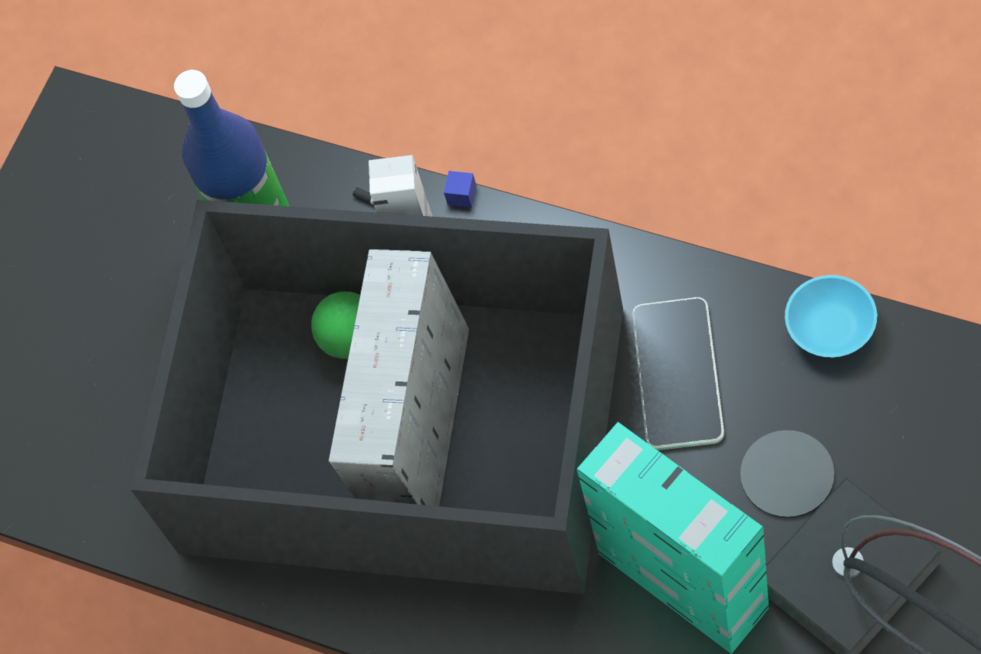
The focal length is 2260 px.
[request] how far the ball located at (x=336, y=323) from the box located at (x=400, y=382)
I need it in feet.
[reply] 0.6
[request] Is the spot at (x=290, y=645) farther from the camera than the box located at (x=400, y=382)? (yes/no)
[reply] Yes
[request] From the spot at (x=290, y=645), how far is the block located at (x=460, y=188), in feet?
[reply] 2.9
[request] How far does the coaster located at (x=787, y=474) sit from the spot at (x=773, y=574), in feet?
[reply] 0.4
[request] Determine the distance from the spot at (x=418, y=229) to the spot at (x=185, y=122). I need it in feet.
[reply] 1.3
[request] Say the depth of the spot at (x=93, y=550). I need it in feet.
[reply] 7.3
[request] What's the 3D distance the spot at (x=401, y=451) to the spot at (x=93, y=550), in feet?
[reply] 1.2
